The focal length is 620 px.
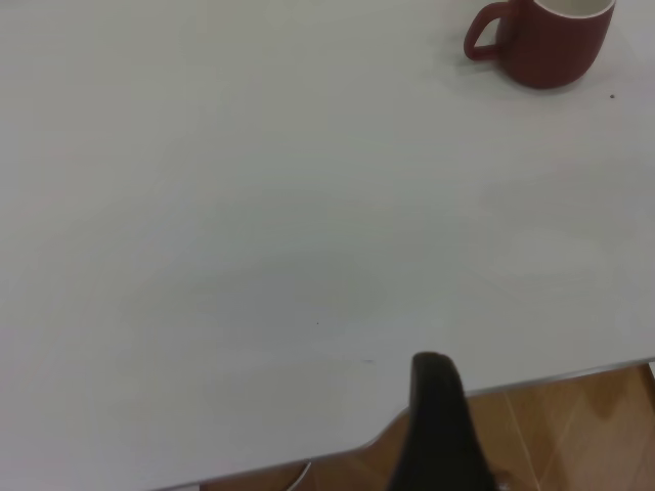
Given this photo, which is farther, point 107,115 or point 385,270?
point 107,115

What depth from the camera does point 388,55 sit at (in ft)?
2.00

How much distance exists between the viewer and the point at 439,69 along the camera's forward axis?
0.60 metres

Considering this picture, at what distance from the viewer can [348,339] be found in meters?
0.49

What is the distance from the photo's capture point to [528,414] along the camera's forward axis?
4.618 ft

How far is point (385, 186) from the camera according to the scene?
1.797ft

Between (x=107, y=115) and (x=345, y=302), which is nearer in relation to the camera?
(x=345, y=302)

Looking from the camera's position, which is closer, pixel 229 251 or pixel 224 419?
pixel 224 419

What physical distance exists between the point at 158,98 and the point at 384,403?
34.8cm

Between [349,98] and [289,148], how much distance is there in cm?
7.8

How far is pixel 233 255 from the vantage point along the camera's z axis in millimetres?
520

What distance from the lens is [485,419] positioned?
1.40 meters

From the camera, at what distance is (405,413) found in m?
0.47

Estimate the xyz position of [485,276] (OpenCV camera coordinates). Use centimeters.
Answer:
(12.3, 1.9, 51.1)

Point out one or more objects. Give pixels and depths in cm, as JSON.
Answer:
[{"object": "red cup", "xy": [541, 39], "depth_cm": 54.4}]

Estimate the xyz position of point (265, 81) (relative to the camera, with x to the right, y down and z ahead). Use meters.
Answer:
(-0.065, -0.163, 0.597)

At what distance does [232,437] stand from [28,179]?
29.1cm

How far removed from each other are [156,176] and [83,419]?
0.693ft
